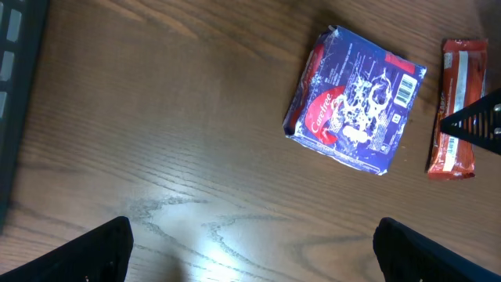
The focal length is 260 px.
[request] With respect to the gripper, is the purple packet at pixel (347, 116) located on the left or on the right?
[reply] right
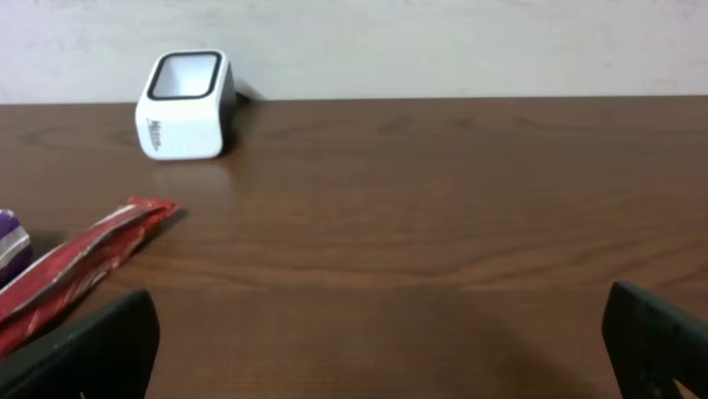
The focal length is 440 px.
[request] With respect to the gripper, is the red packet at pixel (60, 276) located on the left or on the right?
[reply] left
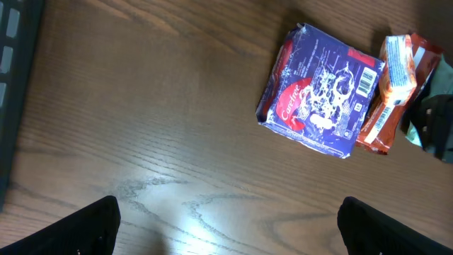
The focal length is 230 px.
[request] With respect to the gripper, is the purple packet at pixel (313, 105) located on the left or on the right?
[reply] right
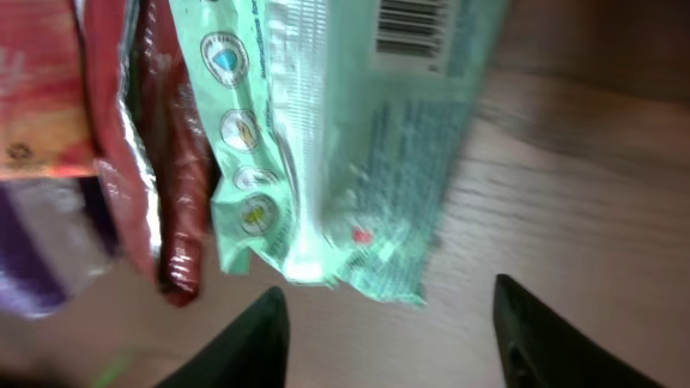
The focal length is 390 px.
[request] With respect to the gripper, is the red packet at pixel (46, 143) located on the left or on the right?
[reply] left
